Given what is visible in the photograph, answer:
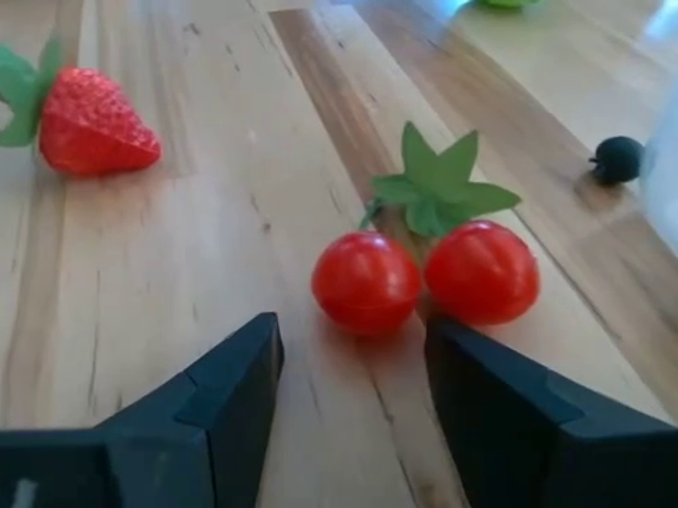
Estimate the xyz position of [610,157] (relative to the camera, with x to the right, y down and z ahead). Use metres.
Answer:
(0.095, -0.034, 0.167)

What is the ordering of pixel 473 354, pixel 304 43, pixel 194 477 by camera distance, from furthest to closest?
pixel 304 43
pixel 473 354
pixel 194 477

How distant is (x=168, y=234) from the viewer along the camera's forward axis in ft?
0.460

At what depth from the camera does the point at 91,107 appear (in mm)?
142

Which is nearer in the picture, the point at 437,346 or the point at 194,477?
the point at 194,477

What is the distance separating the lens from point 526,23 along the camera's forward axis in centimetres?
26.6

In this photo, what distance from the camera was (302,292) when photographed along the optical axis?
0.427 feet

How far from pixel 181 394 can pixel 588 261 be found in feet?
0.420

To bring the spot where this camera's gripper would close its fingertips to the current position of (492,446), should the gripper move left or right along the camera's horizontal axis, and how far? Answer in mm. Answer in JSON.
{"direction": "right", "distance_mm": 22}

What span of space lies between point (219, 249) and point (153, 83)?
0.341 feet

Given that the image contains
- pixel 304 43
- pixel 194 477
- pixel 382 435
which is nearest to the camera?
pixel 194 477

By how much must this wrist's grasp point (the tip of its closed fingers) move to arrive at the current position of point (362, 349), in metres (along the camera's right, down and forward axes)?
(0.003, 0.005, 0.010)

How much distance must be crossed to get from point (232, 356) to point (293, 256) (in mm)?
60

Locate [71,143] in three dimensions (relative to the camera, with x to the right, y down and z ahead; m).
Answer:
(-0.086, -0.036, 0.142)

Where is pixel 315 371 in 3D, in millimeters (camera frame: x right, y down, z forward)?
(-6, 29, 114)

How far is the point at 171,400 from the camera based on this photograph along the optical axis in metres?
0.065

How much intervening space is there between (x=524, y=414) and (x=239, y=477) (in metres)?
0.046

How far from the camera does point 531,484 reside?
65 mm

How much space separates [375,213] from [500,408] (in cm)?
9.1

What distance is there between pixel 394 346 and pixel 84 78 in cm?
12.9

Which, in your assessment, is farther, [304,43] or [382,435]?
[304,43]

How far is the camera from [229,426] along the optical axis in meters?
0.069

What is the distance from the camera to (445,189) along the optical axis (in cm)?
15.3

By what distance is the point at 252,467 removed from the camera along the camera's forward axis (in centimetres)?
8.4

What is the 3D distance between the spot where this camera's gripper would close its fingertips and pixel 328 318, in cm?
1.7

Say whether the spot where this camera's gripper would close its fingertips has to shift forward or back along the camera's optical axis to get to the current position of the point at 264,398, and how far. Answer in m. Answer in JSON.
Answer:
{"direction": "back", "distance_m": 0.019}

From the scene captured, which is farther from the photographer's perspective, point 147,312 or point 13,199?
point 13,199
